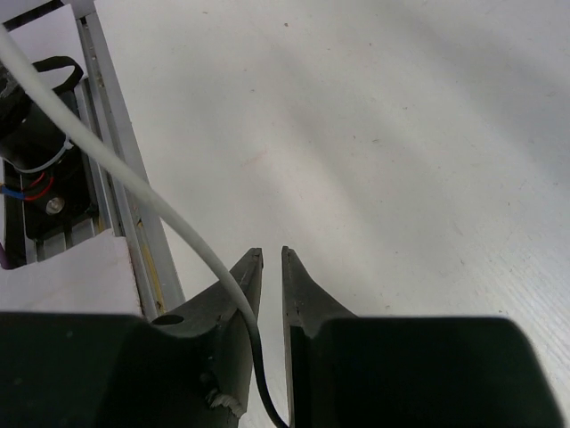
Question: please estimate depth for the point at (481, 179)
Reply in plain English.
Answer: It's 27.1cm away.

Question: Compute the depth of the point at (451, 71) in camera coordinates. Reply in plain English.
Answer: Roughly 32.5cm from the viewpoint.

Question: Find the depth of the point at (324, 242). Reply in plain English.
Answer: It's 27.4cm away.

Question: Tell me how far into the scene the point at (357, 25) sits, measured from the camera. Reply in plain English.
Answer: I'd say 37.8cm.

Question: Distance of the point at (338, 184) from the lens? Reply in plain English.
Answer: It's roughly 29.5cm from the lens.

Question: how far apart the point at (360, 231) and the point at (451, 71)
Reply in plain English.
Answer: Around 18.5cm, point to point.

